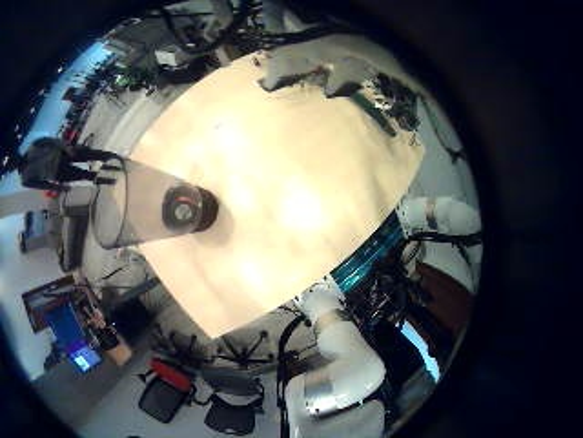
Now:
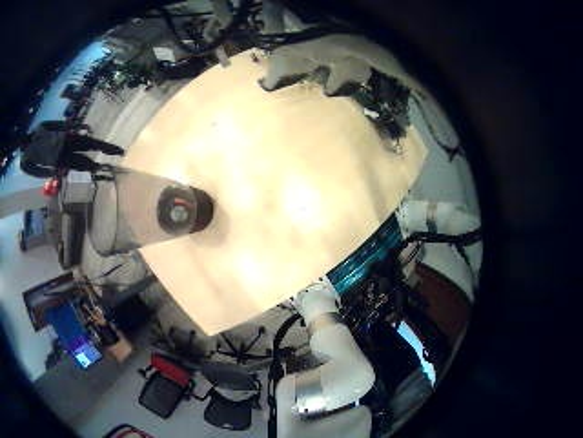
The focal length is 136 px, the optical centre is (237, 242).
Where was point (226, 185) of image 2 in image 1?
[229, 185]
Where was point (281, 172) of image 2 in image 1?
[283, 172]
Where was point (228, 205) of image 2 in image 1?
[231, 205]
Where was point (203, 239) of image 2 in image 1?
[206, 239]
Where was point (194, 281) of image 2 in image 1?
[196, 282]
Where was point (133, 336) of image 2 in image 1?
[133, 340]
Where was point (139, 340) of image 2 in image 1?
[139, 344]
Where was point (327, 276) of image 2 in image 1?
[330, 275]
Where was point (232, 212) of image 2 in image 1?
[235, 213]
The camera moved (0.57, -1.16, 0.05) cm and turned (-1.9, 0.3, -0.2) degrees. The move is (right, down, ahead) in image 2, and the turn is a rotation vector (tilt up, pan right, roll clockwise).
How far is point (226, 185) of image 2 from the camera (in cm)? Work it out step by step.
Same point in image 1: (229, 185)
Lens distortion: small
With the camera's turn undone = (229, 185) rotated by (1.9, -0.3, 0.2) degrees = (228, 180)
Disparity in y = 180 - 185 = -5 px, too small to triangulate
Depth ≈ 33.1 cm
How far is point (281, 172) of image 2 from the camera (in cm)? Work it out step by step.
Same point in image 1: (283, 172)
Lens distortion: too large to triangulate
Depth ≈ 29.7 cm
